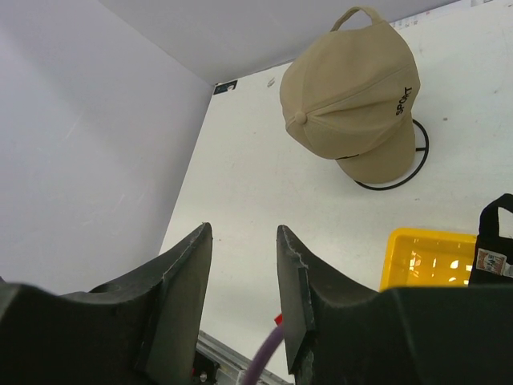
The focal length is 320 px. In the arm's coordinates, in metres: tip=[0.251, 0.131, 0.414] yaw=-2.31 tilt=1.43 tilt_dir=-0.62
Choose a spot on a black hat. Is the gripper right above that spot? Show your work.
Black hat: at (493, 241)
Where the gripper would land: (449, 320)
Error right in the picture ≈ 0.081 m
Error up in the picture ≈ 0.066 m
Picture right, in the arm's axes = (cos(yaw), sin(yaw)) = (cos(-2.31), sin(-2.31)) = (-0.674, -0.739)
Picture up, in the arm's axes = (-sin(yaw), cos(yaw)) = (0.739, -0.674)
Move = error right × picture right + error up × picture up = 0.081 × (-0.674, -0.739) + 0.066 × (0.739, -0.674) = (-0.006, -0.104) m
Target = tip + move = (0.251, 0.131) + (-0.006, -0.104) = (0.245, 0.027) m
Length of the move = √((-0.006)² + (-0.104)²) = 0.104 m
Lined up (within 0.02 m)? 0.104 ≥ 0.02, so no
